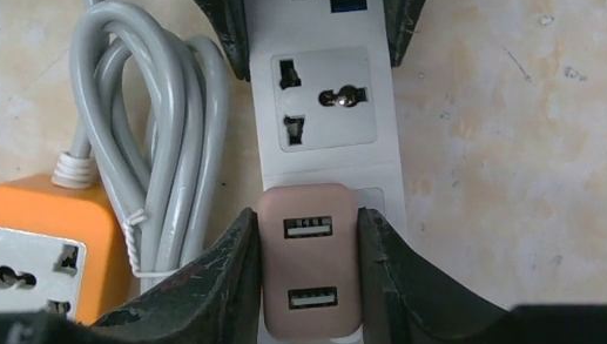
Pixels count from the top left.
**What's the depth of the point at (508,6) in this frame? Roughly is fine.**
20 centimeters

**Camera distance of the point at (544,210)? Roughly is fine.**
21 centimeters

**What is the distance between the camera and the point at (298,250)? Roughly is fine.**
13 centimeters

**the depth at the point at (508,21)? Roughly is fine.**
20 centimeters

